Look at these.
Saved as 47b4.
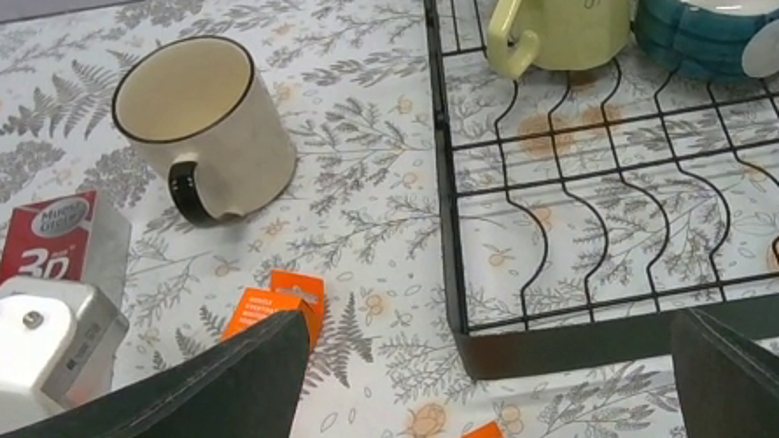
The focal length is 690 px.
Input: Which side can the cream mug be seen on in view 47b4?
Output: left
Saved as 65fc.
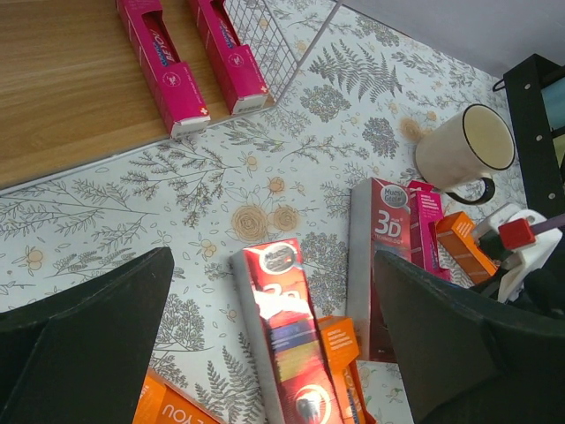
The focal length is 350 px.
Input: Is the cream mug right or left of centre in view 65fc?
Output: right
